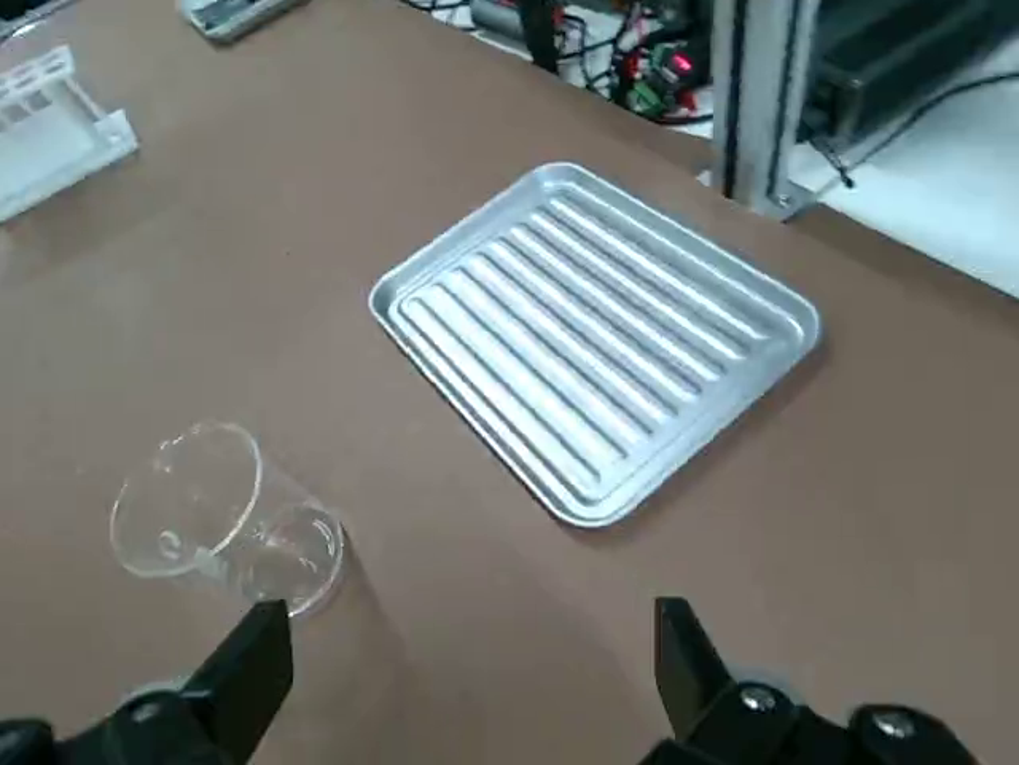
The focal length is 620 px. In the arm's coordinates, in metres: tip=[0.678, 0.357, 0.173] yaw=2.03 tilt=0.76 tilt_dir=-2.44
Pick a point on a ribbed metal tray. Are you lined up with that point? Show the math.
Ribbed metal tray: pixel (596, 338)
Going straight down, the gripper lands at: (578, 701)
Error right in the image ≈ 0.028 m
Error up in the image ≈ 0.213 m
Image right, in the arm's axes = (cos(yaw), sin(yaw)) = (cos(2.03), sin(2.03)) = (-0.443, 0.896)
Image up, in the arm's axes = (-sin(yaw), cos(yaw)) = (-0.896, -0.443)
Move = error right · image right + error up · image up = 0.028 · (-0.443, 0.896) + 0.213 · (-0.896, -0.443) = (-0.203, -0.069) m
Target = tip + move = (0.678, 0.357) + (-0.203, -0.069) = (0.475, 0.288) m
Length of the move = √((-0.203)² + (-0.069)²) = 0.214 m
Lined up (within 0.02 m)? 0.214 ≥ 0.02, so no
